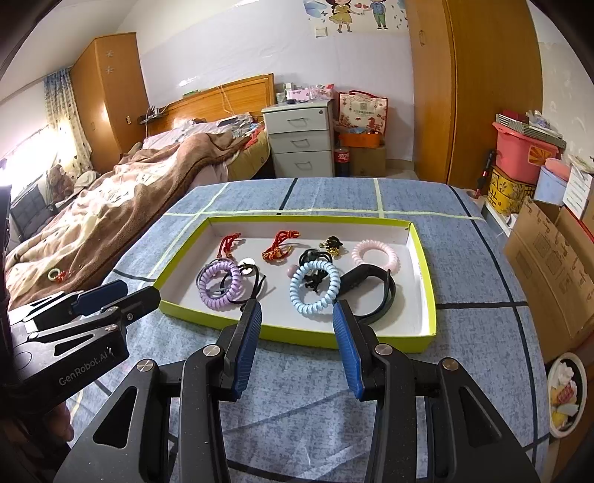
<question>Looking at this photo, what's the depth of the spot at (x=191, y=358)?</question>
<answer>Approximately 7 centimeters</answer>
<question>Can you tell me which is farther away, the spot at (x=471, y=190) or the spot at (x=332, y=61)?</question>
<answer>The spot at (x=332, y=61)</answer>
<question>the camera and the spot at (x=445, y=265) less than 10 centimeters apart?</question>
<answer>No</answer>
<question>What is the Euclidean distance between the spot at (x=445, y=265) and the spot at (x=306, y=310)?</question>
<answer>Approximately 17 centimeters</answer>
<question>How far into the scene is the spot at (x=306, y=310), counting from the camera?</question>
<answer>Approximately 20 centimeters</answer>
